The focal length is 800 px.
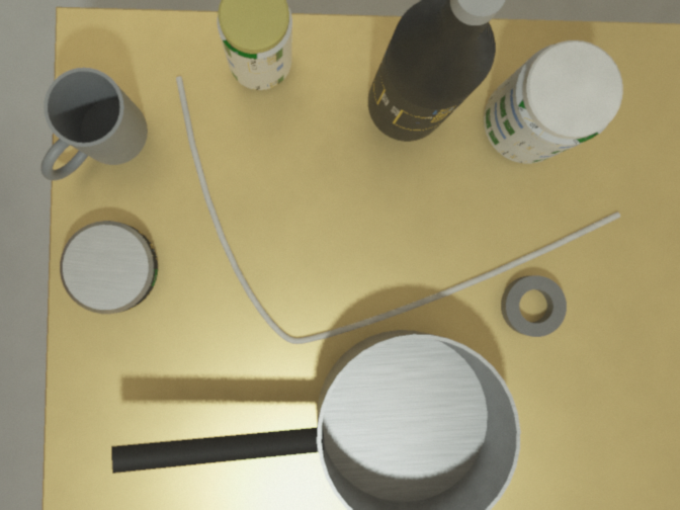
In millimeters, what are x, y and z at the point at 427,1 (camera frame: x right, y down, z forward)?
(62, -180, 572)

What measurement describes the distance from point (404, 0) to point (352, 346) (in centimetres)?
87.6

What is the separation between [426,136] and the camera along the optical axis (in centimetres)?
76.8

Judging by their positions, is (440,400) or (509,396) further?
(440,400)

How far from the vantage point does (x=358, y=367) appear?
0.759 metres

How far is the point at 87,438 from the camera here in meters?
0.745

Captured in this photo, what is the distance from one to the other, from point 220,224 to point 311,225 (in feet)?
0.284

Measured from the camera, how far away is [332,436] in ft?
2.478

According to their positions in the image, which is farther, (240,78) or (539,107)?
(240,78)

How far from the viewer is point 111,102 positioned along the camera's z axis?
75.1cm

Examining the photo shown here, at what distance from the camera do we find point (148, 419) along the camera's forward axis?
749 mm

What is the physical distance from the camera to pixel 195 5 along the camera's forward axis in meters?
1.418

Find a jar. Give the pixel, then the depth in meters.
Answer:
(554, 102), 0.641 meters

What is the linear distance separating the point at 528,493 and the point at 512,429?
119mm

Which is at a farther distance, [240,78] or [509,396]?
[240,78]

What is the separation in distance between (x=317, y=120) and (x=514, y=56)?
0.201 meters

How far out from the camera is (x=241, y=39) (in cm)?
62.8

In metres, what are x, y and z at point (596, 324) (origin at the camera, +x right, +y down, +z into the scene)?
(0.246, 0.066, 0.778)

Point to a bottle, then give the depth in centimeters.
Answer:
(432, 66), 55.6 centimeters
